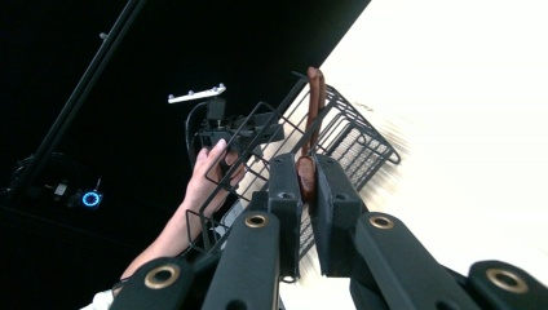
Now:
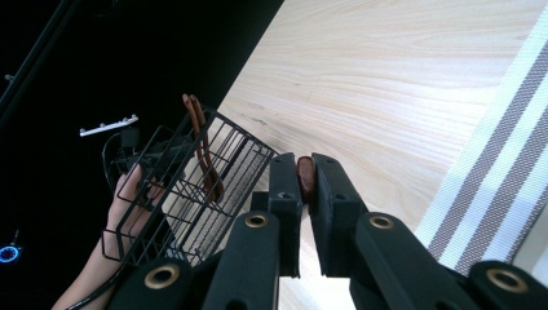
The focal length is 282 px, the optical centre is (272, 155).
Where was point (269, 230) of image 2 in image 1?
on the gripper
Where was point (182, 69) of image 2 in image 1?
[262, 37]
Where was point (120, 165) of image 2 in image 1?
[204, 138]
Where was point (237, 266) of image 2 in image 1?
on the gripper
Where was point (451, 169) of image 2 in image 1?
out of view
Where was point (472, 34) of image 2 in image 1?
out of view
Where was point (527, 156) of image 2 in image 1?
out of view
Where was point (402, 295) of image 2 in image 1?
on the gripper
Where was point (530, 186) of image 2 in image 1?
out of view
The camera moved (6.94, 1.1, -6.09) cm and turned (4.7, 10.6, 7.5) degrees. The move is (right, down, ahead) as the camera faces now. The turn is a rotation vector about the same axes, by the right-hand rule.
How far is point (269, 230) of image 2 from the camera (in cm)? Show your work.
Match in image 1: it moves with the camera, so can't triangulate
Depth by eye ≈ 6.8 cm
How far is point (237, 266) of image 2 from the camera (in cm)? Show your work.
Match in image 1: it moves with the camera, so can't triangulate
Depth by eye ≈ 5.6 cm
